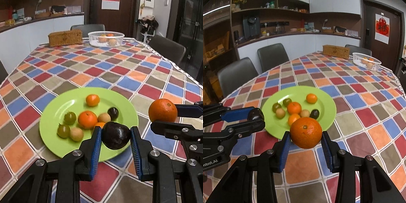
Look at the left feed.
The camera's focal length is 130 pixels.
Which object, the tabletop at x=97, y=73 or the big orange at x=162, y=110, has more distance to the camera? Farther: the tabletop
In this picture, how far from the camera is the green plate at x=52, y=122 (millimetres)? 249 mm.
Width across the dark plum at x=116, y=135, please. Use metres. 0.027 m or so.
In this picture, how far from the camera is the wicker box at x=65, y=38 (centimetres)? 77.5 cm.
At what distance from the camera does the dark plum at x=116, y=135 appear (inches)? Somewhere near 4.3 in.
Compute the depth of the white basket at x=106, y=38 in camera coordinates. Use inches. Its depth is about 28.0 in.
